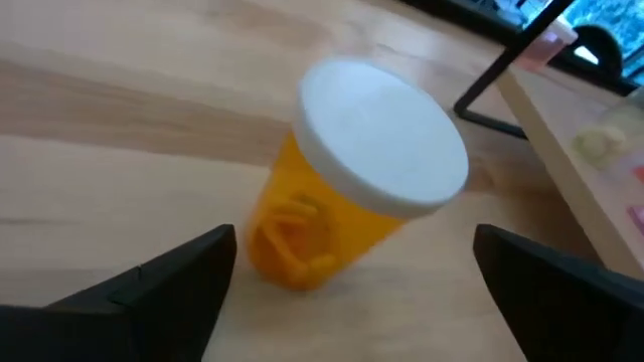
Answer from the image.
1. the move, not forward, that aims the claw at the upright orange white-capped bottle at column 346, row 186, in cm?
Left: 0.5 cm and up: 3.1 cm.
